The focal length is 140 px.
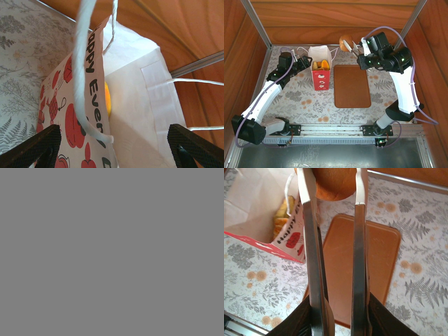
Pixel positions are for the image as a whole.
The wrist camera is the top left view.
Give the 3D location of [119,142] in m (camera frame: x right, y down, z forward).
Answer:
(0.015, 0.116, 0.268)

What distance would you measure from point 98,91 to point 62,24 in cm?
41.0

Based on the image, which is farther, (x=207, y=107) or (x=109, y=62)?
(x=207, y=107)

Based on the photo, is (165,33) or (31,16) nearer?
(31,16)

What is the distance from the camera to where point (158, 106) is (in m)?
0.222

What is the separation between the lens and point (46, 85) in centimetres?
29.2

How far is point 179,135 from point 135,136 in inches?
7.14

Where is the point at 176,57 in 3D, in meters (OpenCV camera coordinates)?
(0.366, -0.147, 0.767)

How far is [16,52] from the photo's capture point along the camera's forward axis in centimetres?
32.7

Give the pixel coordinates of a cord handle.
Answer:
(82, 70)

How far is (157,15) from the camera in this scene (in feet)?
1.708

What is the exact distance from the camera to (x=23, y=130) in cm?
28.5

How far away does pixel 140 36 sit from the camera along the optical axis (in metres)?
0.195

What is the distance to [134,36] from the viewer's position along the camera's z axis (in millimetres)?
190

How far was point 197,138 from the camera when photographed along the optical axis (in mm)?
67

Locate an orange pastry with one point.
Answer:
(107, 99)

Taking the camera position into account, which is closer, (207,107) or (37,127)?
(37,127)

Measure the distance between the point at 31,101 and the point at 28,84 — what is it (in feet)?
0.135

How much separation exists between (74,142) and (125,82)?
0.155 metres
